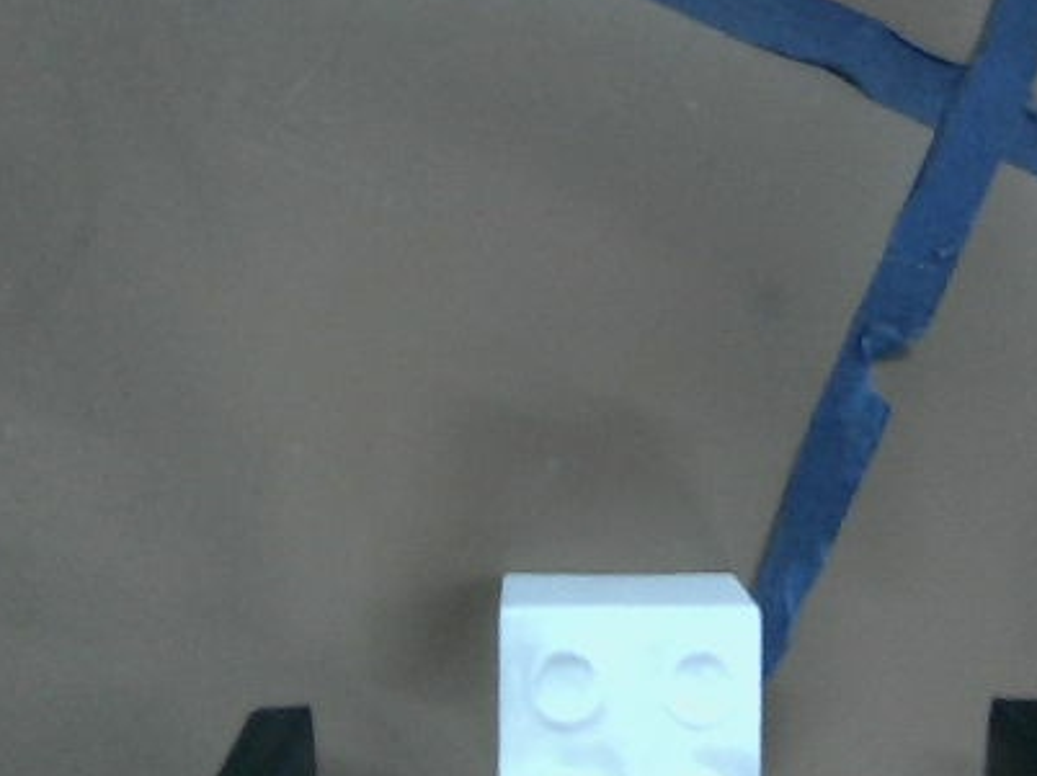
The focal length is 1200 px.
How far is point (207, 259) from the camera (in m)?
0.160
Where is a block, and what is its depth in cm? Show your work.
Pixel: (630, 671)
Endpoints: (499, 721), (759, 721)
Span in the image = 759 − 499 = 260 px
True span ≈ 3.1 cm
Distance from the camera = focal length × true span ÷ span in the image = 1200 × 3.1 ÷ 260 = 14.3 cm
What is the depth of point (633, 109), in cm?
16.3
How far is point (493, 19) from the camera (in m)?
0.161
